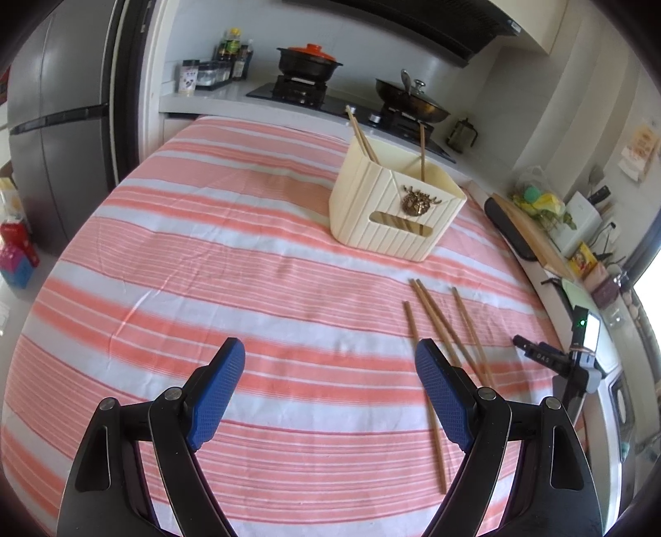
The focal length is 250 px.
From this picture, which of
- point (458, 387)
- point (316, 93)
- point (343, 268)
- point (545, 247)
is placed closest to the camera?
point (458, 387)

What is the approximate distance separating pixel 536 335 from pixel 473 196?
529 millimetres

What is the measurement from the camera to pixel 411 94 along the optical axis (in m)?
0.675

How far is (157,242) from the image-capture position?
24.9 centimetres

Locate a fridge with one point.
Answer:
(54,124)

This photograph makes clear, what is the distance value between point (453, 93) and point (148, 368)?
1492 mm

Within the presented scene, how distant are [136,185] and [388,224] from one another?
1.253ft

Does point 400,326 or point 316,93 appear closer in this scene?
point 400,326

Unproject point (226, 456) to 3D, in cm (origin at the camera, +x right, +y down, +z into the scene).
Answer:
(-7.6, 13.6, 14.3)

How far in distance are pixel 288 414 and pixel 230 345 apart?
0.375 ft

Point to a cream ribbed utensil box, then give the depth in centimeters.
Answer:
(397, 211), 30.6 centimeters

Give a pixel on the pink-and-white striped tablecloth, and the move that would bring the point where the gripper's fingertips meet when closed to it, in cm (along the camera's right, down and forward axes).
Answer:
(207,256), offset (-13.4, -5.3, 13.0)

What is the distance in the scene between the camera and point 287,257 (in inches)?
11.72

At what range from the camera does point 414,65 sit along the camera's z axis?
86.2cm

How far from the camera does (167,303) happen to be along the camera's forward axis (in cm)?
20.8

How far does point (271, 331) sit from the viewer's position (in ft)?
0.753

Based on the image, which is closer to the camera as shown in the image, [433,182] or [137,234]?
[137,234]

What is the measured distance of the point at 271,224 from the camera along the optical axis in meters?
0.325

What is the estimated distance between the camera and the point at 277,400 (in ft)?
0.619

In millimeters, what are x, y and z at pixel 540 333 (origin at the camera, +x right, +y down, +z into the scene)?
(429, 121, 372)
